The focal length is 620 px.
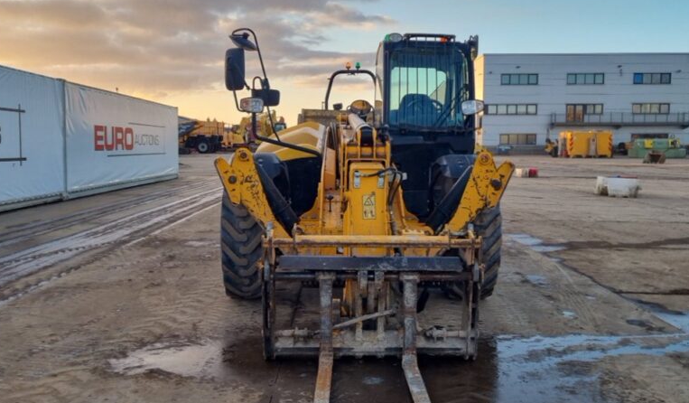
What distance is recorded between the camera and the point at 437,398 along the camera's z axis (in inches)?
164

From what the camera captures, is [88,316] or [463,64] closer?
[88,316]

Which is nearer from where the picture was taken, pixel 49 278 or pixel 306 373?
pixel 306 373

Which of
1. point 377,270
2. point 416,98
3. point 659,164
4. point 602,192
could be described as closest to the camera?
point 377,270

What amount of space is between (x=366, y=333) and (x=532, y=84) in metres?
60.8

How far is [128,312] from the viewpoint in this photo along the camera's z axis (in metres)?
6.09

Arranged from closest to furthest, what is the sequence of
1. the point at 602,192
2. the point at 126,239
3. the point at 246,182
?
the point at 246,182 < the point at 126,239 < the point at 602,192

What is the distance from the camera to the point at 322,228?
5478mm

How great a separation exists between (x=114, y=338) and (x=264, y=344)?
1552mm

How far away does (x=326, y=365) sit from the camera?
442 centimetres

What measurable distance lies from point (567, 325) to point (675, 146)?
54.4 m

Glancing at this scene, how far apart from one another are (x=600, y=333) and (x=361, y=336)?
240 centimetres

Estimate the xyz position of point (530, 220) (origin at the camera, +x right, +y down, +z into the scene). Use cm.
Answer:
(406, 40, 1351)

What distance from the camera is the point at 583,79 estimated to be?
61208 millimetres

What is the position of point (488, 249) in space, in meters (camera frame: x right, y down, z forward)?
(1.44, 0.48, 6.18)

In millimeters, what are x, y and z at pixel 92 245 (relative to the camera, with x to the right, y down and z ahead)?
(-3945, 686, 9719)

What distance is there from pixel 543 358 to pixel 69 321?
4.23 meters

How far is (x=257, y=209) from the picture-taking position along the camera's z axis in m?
5.48

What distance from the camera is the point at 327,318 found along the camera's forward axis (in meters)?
4.48

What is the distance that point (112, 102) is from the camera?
19303 mm

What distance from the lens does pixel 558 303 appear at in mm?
6610

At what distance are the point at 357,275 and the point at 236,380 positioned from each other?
45.3 inches

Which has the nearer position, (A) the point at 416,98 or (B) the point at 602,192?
(A) the point at 416,98
